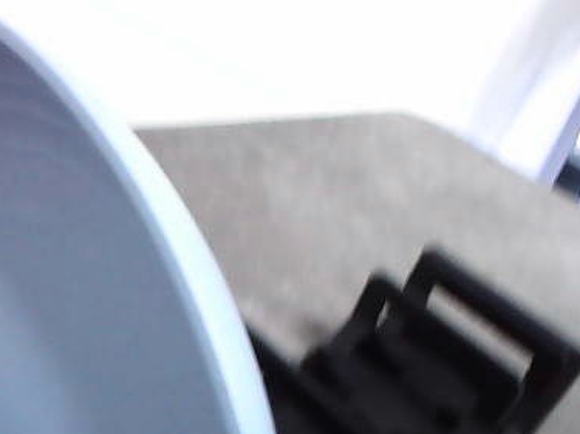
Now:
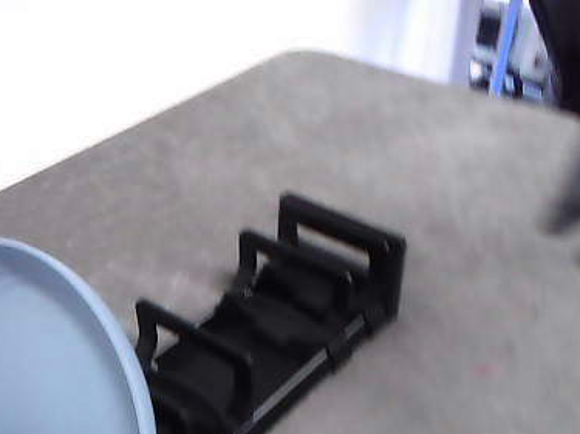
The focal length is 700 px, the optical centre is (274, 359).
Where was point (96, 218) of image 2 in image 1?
hidden
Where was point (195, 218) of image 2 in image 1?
[280, 244]
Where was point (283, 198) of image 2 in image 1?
[427, 253]
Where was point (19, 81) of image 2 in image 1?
[123, 12]
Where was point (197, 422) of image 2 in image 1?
out of view
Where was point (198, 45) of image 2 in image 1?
[322, 63]
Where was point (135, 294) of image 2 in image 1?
hidden
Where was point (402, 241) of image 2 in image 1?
out of view
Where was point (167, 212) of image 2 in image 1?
[248, 225]
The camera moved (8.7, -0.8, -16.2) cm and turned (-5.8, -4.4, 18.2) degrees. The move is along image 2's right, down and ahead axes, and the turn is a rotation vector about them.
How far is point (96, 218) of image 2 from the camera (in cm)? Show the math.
Match in image 1: hidden, so can't triangulate
Depth by eye ≈ 70.1 cm
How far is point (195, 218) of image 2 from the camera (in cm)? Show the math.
Match in image 1: (280, 244)
Lens distortion: small
With the camera's turn undone = (280, 244) rotated by (5.8, 4.4, -18.2) degrees = (285, 166)
Parallax in x = 285 - 195 = 90 px
Pixels from centre = 285 - 274 = 11 px
Depth = (focal length · move right - pixels from centre · move ahead) / parallax = (700 · 8.7 - 11 · (-16.2)) / 90 = (6090 - (-178.2)) / 90 = 6268.2 / 90 = 69.6 cm
